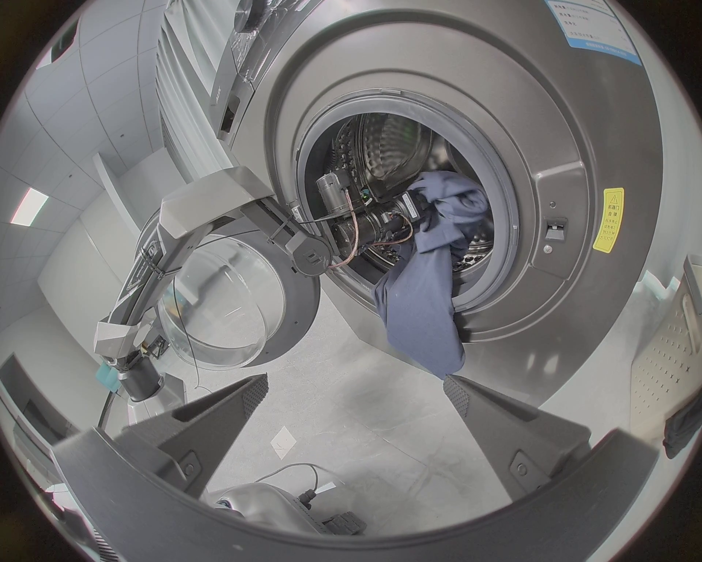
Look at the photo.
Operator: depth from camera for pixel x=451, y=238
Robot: About 23.8 centimetres from the camera.
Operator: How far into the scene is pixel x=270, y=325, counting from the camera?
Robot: 39.9 centimetres, roughly.
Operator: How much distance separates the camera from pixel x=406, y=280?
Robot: Depth: 29.8 centimetres.
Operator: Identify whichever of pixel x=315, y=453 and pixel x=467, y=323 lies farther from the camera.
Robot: Pixel x=315, y=453 is further away.
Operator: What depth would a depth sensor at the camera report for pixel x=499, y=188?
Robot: Estimated at 11.9 centimetres.
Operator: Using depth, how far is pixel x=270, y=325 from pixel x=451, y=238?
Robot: They're about 39.1 centimetres apart.
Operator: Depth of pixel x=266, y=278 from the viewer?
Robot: 37.2 centimetres from the camera.
